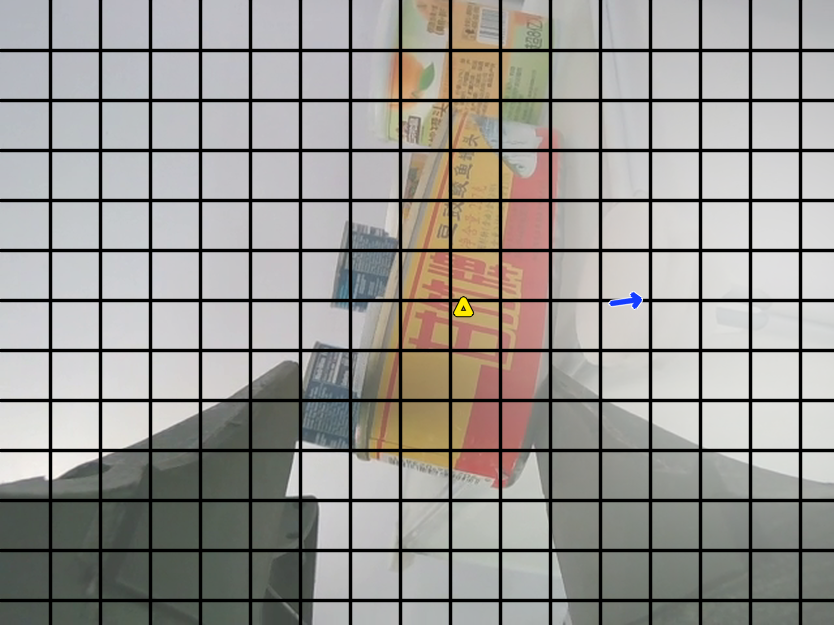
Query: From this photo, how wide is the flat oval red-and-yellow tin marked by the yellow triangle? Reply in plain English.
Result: Probably around 4.4 cm.
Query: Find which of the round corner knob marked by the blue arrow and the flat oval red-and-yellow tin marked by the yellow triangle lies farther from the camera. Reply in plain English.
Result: The flat oval red-and-yellow tin.
